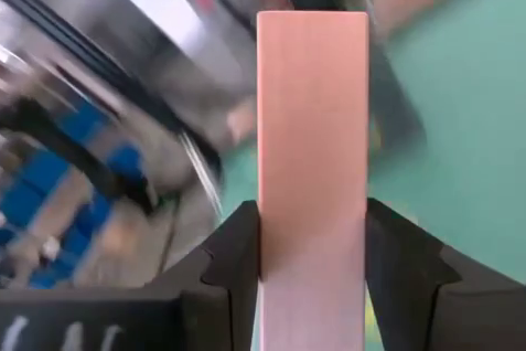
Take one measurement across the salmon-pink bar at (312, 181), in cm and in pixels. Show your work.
Real size ~ 2.8 cm
Edges: (259, 181), (366, 181)
Size in pixels = 366 - 259 = 107 px
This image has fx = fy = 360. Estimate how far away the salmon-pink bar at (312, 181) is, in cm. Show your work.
Distance = focal length * real size / size in pixels = 360 * 2.8 / 107 = 9.4 cm
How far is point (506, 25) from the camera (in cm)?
45.6
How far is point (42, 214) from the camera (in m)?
2.69
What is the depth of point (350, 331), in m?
0.09
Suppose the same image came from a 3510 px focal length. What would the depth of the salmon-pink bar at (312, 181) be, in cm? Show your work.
Distance = focal length * real size / size in pixels = 3510 * 2.8 / 107 = 91.9 cm
